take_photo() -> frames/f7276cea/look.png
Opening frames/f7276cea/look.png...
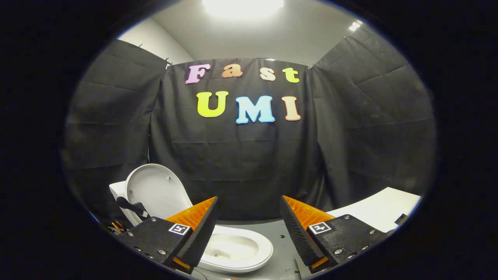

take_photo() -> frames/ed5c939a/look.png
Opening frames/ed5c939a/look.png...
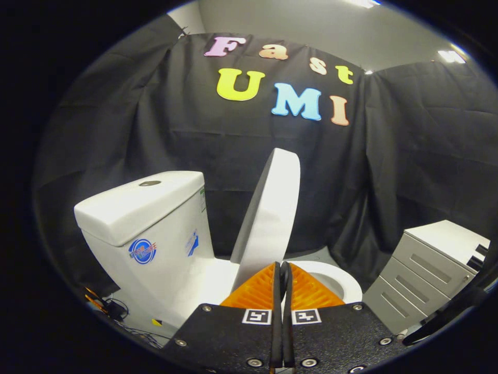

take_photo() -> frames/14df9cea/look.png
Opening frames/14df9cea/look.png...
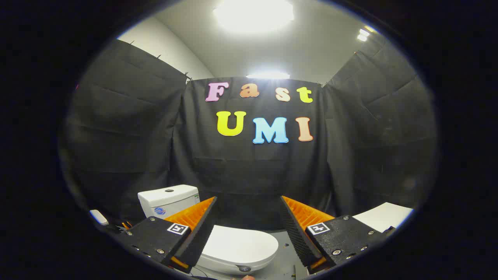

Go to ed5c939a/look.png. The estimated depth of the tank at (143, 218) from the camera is 17.6cm.
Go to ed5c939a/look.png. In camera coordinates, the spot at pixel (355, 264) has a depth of 86.8cm.
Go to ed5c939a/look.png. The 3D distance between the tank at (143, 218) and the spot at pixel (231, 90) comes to 109.1cm.
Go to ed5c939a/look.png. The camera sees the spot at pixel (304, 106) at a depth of 102.5cm.
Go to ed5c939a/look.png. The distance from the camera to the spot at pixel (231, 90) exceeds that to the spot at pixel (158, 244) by 75.1cm.
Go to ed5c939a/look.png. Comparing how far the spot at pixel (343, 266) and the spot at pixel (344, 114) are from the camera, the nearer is the spot at pixel (343, 266).
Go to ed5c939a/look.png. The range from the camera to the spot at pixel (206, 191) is 101.3cm.
